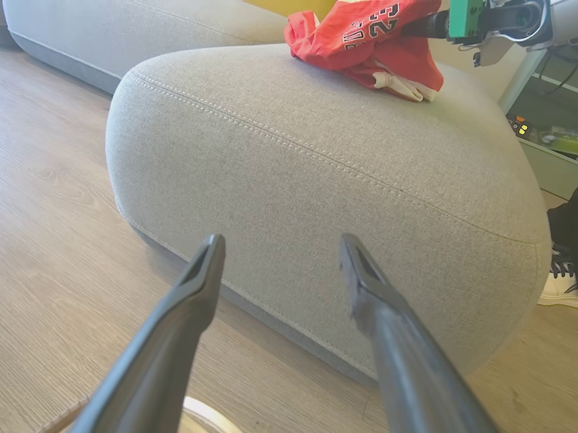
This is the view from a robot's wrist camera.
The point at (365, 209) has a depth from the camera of 26.9 cm.
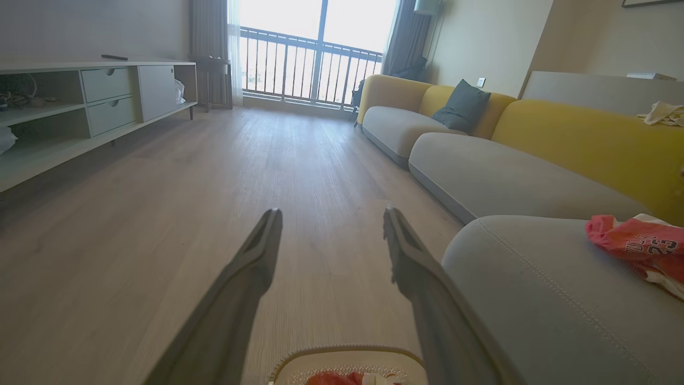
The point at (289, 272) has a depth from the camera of 83.0 cm.
